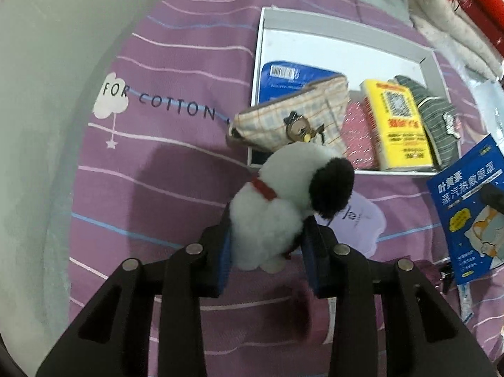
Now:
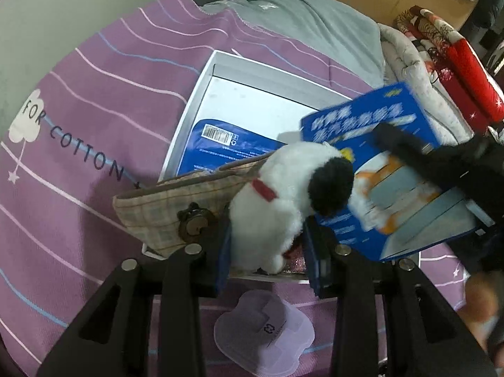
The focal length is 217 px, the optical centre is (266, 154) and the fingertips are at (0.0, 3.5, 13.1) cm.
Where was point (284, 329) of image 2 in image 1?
[362, 218]
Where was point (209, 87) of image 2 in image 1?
[263, 38]
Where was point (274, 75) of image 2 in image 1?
[314, 20]
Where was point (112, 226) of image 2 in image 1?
[214, 156]
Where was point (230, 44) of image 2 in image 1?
[269, 1]
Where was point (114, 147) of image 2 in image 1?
[202, 96]
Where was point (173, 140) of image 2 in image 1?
[254, 80]
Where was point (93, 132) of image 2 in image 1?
[180, 89]
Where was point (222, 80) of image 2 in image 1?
[272, 30]
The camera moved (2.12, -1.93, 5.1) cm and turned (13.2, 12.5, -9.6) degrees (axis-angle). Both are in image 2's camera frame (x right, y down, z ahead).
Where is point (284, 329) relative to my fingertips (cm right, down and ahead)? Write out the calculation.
Match in image 1: (362, 218)
Lens distortion: too large to triangulate
Depth ≈ 11.3 cm
Right of the camera ≈ 1.3 cm
Down from the camera ≈ 12.1 cm
From the fingertips = (right, down, depth) − fingertips = (1.3, 12.1, 11.3) − (0.0, 3.5, 13.1) = (1.3, 8.6, -1.8) cm
Would closing now pinch that exact spot? no
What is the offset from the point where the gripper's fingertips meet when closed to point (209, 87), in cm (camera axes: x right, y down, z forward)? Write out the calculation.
Match in image 1: (263, 38)
Lens distortion: too large to triangulate
Depth ≈ 21.5 cm
Right of the camera ≈ -6.0 cm
Down from the camera ≈ -7.1 cm
From the fingertips = (right, down, depth) − fingertips = (-6.0, -7.1, 21.5) − (0.0, 3.5, 13.1) = (-6.0, -10.6, 8.4) cm
Would closing now pinch that exact spot? no
